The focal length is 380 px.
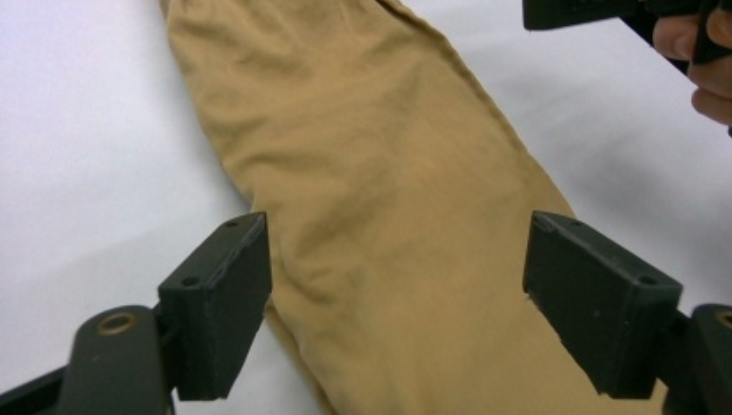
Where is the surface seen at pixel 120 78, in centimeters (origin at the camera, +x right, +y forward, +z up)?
(-12.5, 19.4, 6.6)

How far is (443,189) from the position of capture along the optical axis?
8.31 inches

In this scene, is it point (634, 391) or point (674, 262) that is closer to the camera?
point (634, 391)

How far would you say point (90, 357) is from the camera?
0.054 metres

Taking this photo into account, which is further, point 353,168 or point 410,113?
point 410,113

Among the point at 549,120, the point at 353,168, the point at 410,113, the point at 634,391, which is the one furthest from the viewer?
the point at 549,120

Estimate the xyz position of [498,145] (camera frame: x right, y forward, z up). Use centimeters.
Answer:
(8.1, 23.2, 3.8)

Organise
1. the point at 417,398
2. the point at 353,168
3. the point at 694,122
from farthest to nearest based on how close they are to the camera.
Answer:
the point at 694,122
the point at 353,168
the point at 417,398

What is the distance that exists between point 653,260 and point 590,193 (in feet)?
0.179

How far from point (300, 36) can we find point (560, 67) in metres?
0.222

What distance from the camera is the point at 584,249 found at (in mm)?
77

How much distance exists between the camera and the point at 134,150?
0.579ft

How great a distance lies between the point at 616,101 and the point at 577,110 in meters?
0.051

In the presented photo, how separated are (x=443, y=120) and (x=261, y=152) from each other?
112mm

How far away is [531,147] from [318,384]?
0.200 meters

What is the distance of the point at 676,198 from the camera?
27.2 cm

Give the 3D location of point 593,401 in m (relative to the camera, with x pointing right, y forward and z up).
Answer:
(0.106, 0.177, -0.091)

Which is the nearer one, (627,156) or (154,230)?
(154,230)

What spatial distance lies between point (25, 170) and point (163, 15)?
0.120 m

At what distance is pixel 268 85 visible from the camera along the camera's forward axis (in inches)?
7.69

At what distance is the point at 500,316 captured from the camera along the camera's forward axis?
18.6 centimetres

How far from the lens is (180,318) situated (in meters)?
0.065

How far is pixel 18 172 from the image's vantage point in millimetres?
158
